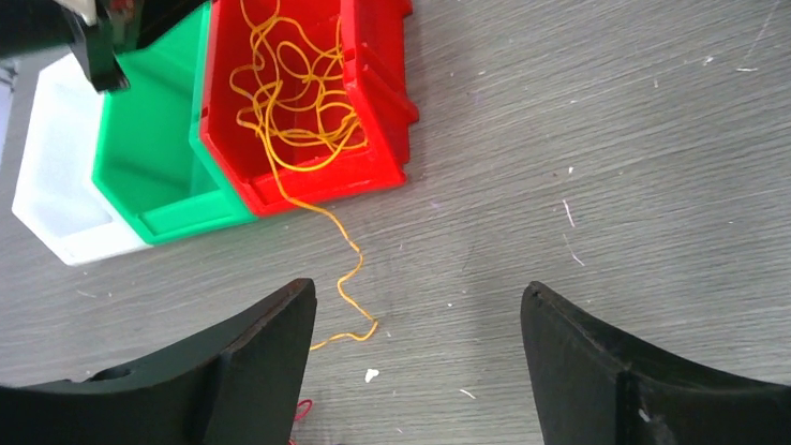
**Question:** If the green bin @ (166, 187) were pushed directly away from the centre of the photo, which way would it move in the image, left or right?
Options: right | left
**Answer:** left

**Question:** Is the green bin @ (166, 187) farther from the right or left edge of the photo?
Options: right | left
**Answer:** right

